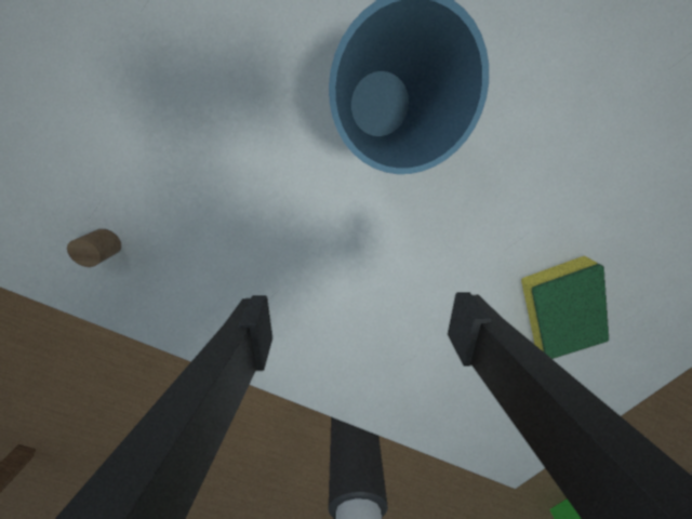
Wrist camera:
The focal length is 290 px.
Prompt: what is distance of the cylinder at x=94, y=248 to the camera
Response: ~0.244 m

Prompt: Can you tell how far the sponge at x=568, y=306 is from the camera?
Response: ~0.281 m

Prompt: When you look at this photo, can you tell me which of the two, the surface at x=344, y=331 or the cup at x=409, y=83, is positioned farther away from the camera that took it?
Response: The surface at x=344, y=331

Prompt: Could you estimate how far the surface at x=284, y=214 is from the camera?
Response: ~0.262 m

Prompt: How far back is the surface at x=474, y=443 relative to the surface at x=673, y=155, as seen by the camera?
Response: ~0.159 m

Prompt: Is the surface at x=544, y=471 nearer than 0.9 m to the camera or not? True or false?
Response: False

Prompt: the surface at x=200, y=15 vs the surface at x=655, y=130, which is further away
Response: The surface at x=655, y=130

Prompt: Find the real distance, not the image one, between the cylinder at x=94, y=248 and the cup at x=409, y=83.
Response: ~0.282 m

